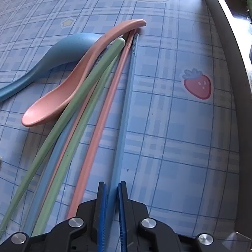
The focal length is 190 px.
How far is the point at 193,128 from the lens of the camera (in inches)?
5.39

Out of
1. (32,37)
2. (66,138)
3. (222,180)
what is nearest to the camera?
(222,180)

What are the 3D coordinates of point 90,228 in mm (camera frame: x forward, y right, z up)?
(74, -15, -46)

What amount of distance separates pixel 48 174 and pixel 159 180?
0.285 feet

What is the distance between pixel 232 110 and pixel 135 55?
99 mm

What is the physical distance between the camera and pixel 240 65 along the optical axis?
113 mm

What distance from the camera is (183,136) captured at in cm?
13.6

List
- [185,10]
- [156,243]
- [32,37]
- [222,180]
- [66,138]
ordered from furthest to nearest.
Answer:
[32,37], [185,10], [66,138], [222,180], [156,243]

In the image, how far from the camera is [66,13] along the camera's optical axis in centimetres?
20.6

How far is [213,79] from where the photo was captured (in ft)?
0.48

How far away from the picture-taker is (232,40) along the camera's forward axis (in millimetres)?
121

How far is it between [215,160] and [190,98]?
0.173 ft

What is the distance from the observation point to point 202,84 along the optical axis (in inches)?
5.79

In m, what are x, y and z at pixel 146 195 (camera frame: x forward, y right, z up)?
(0.126, 0.016, -0.049)

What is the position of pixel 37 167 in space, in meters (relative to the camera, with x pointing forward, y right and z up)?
(0.140, -0.074, -0.034)

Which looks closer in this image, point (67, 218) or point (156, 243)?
point (156, 243)

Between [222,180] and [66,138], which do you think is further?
[66,138]

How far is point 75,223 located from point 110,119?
90mm

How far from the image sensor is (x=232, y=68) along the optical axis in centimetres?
13.5

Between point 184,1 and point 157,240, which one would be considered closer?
point 157,240

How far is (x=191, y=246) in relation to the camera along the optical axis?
6.3 centimetres

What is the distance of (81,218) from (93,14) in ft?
0.71

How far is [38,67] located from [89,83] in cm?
6.9
